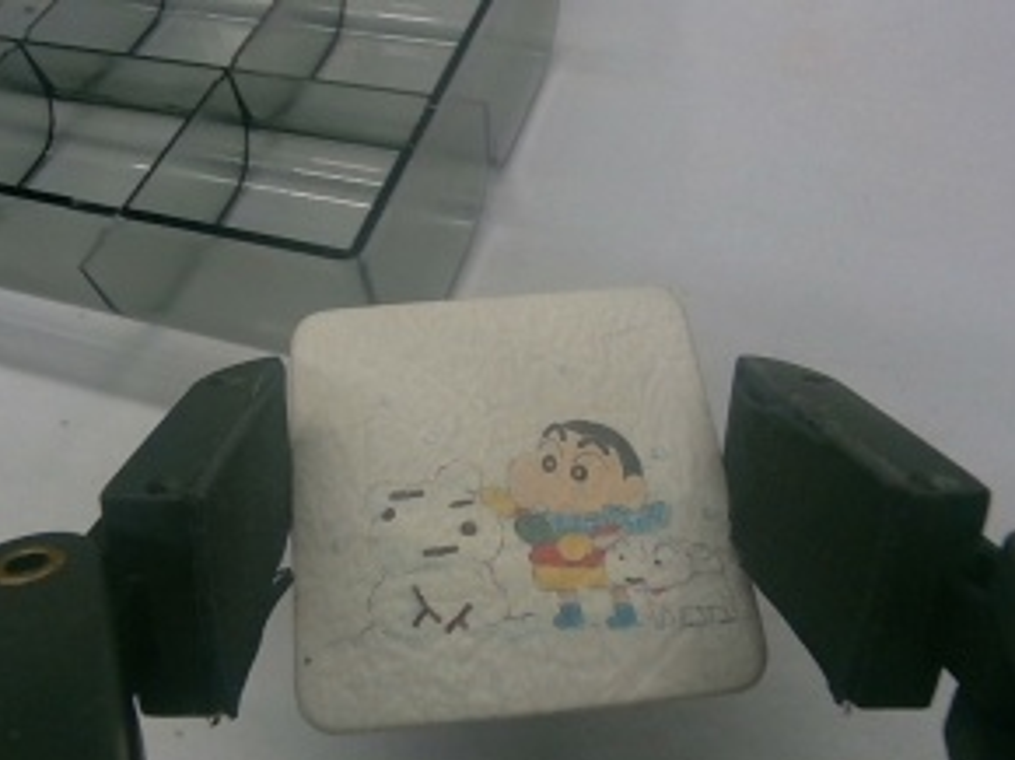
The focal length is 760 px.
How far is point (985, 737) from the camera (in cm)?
6.4
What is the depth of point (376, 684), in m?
0.081
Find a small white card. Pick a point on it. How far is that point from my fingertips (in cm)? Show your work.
Where the fingertips would meet: at (513, 464), depth ≈ 11.2 cm
Small white card: at (523, 586), depth ≈ 8.5 cm
Forward = object depth − fingertip depth = 8.5 − 11.2 = -2.7 cm
Right of the fingertips ≈ -0.1 cm
Down from the fingertips ≈ 1.2 cm
Straight-line distance = √(forward² + right² + down²) = √((-2.7)² + (-0.1)² + 1.2²) = 3.0 cm
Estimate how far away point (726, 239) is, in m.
0.167
